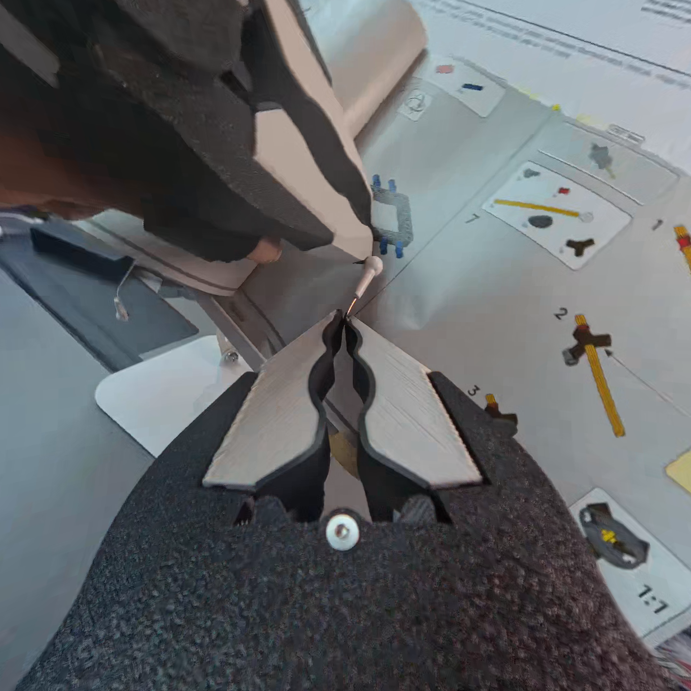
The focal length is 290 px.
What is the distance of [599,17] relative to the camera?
0.162m

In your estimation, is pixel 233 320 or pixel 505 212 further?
pixel 233 320

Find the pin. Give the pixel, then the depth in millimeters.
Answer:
(368, 272), 154 millimeters

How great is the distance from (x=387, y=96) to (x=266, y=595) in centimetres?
23.4

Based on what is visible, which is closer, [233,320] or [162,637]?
[162,637]

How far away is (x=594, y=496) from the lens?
122 mm

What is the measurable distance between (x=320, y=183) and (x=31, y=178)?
0.074 meters

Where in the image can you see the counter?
[48, 430]

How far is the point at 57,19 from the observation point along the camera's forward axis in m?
0.042

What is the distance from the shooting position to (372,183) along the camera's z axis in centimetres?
17.3

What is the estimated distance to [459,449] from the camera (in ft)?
0.233

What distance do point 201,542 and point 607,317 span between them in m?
0.165

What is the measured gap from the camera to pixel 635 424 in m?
0.120

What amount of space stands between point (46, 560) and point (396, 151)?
0.338 metres

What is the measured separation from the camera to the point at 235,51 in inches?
2.40

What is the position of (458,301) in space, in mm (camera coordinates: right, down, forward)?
(58, -23, 148)

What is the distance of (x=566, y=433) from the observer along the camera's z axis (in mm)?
127

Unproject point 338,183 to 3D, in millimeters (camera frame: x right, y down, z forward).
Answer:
(-3, -74, 133)

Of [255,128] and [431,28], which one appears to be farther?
[431,28]
